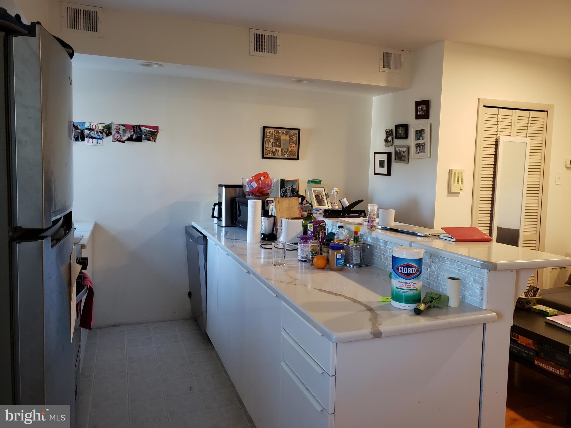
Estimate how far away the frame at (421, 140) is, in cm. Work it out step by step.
Endpoints: (421, 124), (421, 158)
Physical span ≈ 29.5 cm
Span in pixels = 158 − 124 = 34 px
Focal length ≈ 430 px
Depth = focal length × physical span ÷ span in pixels = 430 × 29.5 ÷ 34 = 373.1 cm
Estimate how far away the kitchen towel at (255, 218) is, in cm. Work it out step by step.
Endpoints: (255, 199), (253, 243)
Physical span ≈ 28.8 cm
Span in pixels = √((255 − 253)² + (243 − 199)²) = 44 px
Depth = focal length × physical span ÷ span in pixels = 430 × 28.8 ÷ 44 = 281.5 cm
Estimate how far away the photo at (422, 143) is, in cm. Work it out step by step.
Endpoints: (421, 124), (421, 158)
Physical span ≈ 29.5 cm
Span in pixels = 158 − 124 = 34 px
Depth = focal length × physical span ÷ span in pixels = 430 × 29.5 ÷ 34 = 373.1 cm
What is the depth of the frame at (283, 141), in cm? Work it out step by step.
Endpoints: (262, 143), (299, 143)
Physical span ≈ 35.7 cm
Span in pixels = 299 − 262 = 37 px
Depth = focal length × physical span ÷ span in pixels = 430 × 35.7 ÷ 37 = 414.9 cm
